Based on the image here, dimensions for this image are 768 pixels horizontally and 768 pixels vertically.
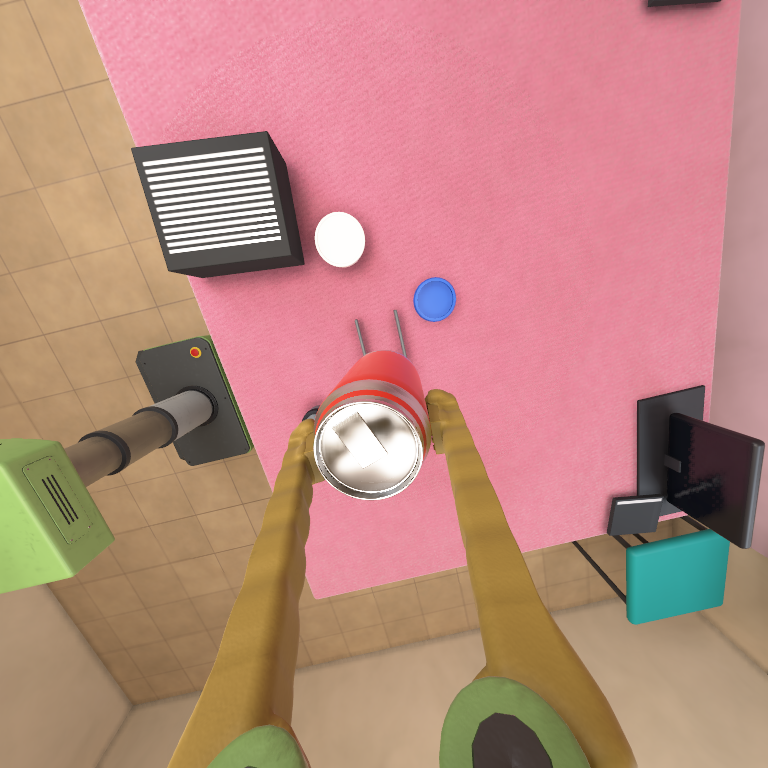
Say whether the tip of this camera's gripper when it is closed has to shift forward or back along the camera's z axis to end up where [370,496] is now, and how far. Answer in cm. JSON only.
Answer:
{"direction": "back", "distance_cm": 4.4}

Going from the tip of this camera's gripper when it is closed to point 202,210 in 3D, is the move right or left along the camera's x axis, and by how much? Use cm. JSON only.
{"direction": "left", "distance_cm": 35.6}

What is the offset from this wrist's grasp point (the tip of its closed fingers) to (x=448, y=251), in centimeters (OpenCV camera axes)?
(16.9, -36.0, 52.9)

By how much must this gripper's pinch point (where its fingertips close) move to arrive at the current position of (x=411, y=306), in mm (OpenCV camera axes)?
(78, -229, 559)

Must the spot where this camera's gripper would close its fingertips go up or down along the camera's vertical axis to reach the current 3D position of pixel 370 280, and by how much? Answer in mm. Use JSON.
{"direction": "up", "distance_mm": 290}

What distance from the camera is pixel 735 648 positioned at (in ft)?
5.41

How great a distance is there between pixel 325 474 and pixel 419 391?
64 mm

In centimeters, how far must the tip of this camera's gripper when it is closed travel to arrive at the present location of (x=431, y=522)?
86.5

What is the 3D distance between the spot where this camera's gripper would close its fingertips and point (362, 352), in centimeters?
59.7

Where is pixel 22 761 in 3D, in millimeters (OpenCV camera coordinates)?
(-1988, 2076, 1522)

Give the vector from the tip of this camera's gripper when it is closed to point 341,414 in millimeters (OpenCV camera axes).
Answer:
(-13, -12, -53)

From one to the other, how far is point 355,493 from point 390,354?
100 millimetres

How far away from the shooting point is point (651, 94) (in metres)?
0.64

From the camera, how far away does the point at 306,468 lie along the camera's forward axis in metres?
0.13

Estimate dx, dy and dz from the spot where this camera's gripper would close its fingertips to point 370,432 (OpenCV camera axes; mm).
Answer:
(0, -4, -52)

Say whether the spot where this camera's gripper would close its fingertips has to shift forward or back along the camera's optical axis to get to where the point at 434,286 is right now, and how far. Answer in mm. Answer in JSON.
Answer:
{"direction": "forward", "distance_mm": 544}

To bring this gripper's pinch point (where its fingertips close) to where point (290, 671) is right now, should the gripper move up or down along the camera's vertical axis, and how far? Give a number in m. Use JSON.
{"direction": "down", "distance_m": 0.037}

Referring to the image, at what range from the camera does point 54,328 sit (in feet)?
4.58

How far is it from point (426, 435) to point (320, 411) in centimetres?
5.0

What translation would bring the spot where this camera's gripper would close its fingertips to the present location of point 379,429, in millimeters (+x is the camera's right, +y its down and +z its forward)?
(3, -5, -52)
